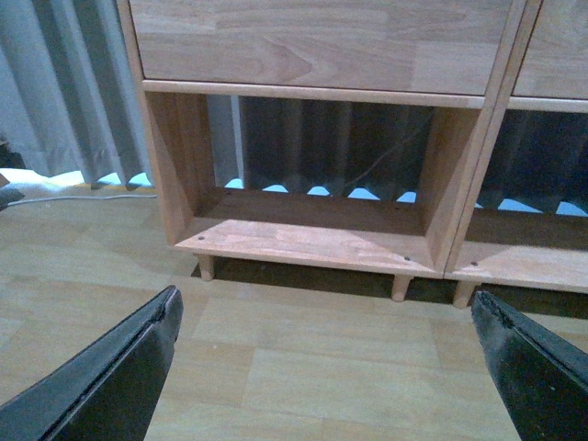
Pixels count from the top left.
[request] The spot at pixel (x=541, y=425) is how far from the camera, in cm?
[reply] The camera is 7.7 cm from the spot at pixel (x=541, y=425).
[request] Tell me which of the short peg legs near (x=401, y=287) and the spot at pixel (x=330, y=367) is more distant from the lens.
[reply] The short peg legs near (x=401, y=287) is the farther one.
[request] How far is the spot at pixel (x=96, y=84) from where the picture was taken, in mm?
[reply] Around 1032 mm.
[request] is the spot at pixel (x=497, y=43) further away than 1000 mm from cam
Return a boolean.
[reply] false
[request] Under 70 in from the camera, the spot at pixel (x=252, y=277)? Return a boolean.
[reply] true
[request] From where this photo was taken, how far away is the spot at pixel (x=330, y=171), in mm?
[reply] 1047 mm.
